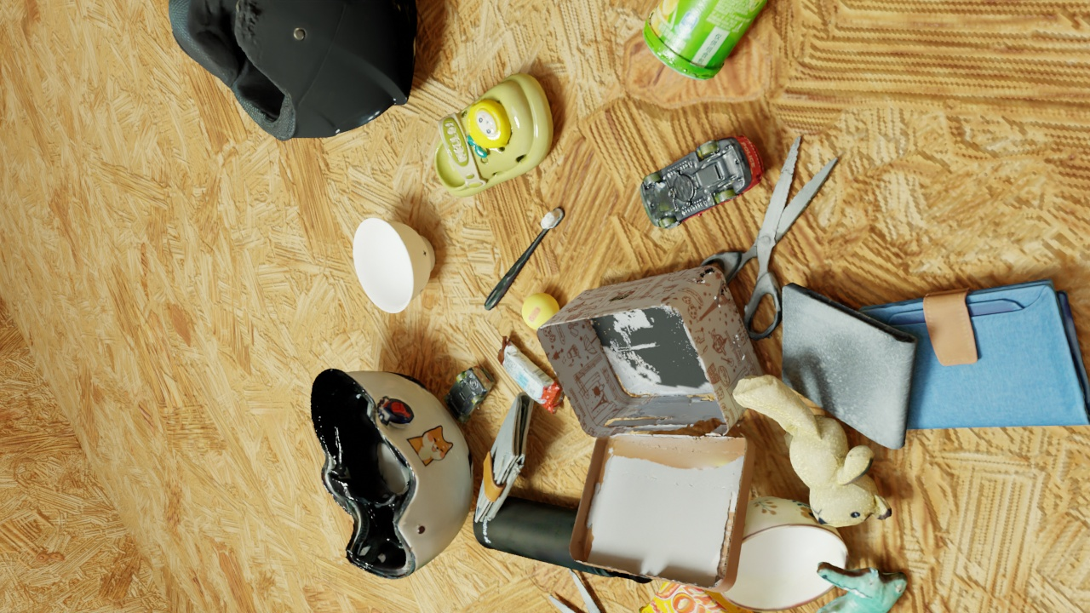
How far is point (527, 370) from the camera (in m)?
0.876
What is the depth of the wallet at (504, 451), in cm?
91.2
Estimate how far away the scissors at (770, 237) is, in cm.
65.1
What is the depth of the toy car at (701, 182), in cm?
65.7
